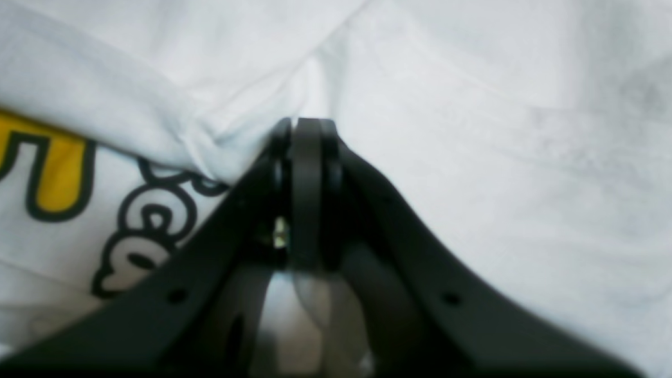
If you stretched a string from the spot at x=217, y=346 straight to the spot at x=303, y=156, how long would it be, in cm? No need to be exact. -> 5 centimetres.
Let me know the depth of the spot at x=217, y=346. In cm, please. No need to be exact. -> 6 centimetres.
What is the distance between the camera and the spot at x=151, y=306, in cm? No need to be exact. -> 6 centimetres.
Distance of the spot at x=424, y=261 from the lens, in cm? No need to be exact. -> 7 centimetres.
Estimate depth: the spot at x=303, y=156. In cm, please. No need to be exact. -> 9 centimetres.
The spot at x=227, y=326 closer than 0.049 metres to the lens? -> No.
